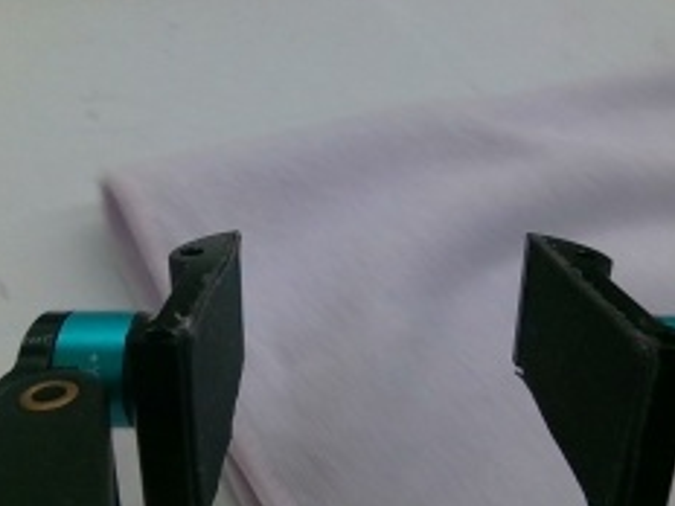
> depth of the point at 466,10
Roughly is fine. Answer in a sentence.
The point at 466,10 has a depth from the camera of 12 inches.
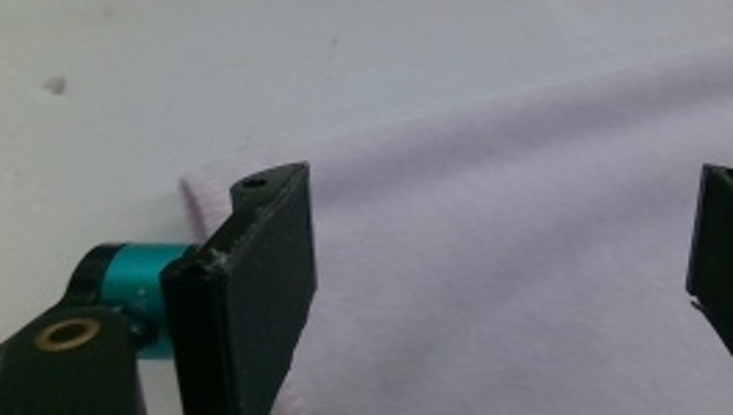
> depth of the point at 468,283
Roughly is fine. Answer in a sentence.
The point at 468,283 has a depth from the camera of 7 inches.
